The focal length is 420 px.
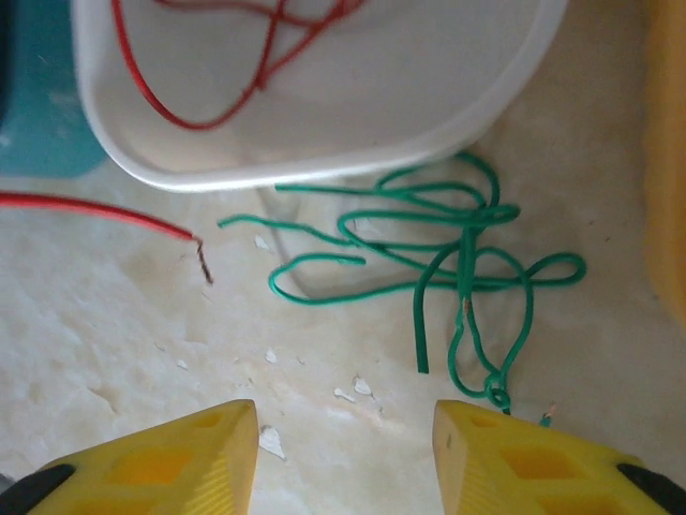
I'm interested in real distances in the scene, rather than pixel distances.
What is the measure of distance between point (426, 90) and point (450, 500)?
0.147m

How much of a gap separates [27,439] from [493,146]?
325 millimetres

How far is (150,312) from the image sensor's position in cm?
23.0

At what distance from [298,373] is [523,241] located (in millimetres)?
115

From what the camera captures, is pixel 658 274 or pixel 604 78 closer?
pixel 658 274

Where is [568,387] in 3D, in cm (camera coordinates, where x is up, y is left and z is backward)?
(-4.8, -8.6, -15.9)

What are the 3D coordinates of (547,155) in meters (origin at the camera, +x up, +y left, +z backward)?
(0.041, -0.077, -0.159)

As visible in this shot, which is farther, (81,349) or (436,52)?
(81,349)

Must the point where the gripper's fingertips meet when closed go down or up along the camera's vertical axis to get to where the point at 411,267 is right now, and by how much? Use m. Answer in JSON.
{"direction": "up", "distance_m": 0.033}

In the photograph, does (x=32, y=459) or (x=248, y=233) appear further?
(x=32, y=459)

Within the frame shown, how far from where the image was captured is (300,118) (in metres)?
0.191

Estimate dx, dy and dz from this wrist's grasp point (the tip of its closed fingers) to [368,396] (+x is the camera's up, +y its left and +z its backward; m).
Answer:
(-0.024, -0.010, -0.094)

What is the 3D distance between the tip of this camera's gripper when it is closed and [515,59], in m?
0.095

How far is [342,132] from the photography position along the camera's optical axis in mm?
185

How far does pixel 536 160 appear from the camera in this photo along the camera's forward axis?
16.1 centimetres

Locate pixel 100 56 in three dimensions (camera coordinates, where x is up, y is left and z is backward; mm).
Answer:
(75, 89, -153)

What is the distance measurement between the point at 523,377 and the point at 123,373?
0.689ft

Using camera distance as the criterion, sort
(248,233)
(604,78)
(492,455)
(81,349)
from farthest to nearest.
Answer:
1. (81,349)
2. (248,233)
3. (604,78)
4. (492,455)

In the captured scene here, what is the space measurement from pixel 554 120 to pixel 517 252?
0.051 metres

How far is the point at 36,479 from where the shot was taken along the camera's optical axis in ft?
0.198

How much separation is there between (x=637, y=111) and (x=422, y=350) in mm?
119

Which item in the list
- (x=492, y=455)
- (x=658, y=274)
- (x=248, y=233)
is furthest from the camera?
(x=248, y=233)

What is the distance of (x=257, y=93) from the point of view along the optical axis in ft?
0.648

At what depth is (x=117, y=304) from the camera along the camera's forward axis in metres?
0.238

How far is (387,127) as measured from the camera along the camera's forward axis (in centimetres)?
17.7

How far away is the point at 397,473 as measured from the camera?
0.184 meters

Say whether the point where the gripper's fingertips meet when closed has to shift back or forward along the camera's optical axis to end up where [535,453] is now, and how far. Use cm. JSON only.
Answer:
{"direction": "back", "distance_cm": 2.2}
